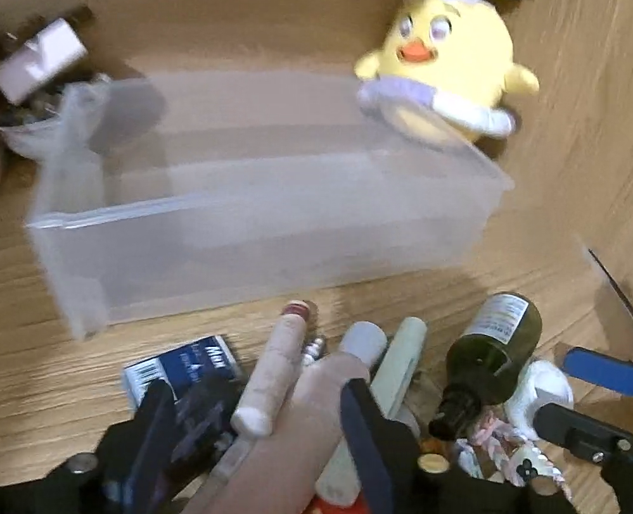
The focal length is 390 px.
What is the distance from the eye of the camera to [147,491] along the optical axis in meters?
0.071

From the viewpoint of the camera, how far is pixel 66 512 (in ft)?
0.166

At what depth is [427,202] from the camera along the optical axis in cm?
20.0

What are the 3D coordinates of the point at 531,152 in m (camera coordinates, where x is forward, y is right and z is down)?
(0.389, 0.250, -0.123)

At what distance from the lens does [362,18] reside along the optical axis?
393 mm

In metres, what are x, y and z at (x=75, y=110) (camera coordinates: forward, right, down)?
(0.203, -0.150, -0.099)

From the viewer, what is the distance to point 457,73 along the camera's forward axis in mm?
322

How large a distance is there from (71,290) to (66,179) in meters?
0.061

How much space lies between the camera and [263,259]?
186 millimetres

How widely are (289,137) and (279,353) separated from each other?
21.7 cm

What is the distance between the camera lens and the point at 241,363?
179 mm

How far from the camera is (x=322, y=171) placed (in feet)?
1.053

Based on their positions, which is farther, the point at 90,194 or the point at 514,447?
the point at 90,194

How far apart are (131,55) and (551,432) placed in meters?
0.429

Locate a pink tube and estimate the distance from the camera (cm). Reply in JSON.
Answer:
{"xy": [260, 464], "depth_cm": 11.8}

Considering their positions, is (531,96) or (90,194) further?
(531,96)

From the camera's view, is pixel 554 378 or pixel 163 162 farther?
pixel 163 162

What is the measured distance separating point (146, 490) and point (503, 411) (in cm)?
18.6
